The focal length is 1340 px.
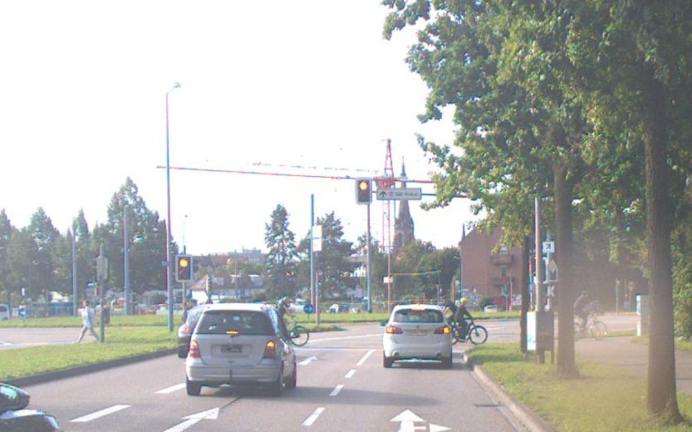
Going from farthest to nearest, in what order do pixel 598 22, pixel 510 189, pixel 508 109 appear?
pixel 510 189
pixel 508 109
pixel 598 22

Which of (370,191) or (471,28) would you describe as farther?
(370,191)

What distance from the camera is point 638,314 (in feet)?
157

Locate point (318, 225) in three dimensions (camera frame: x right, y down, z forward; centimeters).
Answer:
(-135, 45, 6691)

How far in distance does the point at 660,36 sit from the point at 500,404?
324 inches

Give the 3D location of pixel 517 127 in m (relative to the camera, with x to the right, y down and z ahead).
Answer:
(3.11, -1.53, 24.33)

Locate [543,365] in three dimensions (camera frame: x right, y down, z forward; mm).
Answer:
(4504, 3245, 30234)

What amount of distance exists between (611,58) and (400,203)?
36398 millimetres

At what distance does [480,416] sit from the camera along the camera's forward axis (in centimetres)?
1986

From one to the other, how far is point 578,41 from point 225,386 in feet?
34.0

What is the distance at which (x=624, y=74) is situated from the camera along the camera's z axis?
1635 centimetres

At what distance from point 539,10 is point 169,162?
4195cm

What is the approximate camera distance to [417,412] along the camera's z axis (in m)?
20.6

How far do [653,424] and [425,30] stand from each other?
44.6 ft

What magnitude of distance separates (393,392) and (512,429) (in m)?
7.51

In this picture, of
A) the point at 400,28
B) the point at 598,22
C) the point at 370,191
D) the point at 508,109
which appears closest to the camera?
the point at 598,22

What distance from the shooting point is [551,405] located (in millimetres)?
19077

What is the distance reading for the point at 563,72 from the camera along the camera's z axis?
15761 mm

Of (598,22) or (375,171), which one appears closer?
(598,22)

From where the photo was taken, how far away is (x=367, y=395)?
23.9m

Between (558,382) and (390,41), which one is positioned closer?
(558,382)

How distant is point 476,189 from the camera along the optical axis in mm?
33224

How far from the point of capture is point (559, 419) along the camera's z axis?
16.5 m
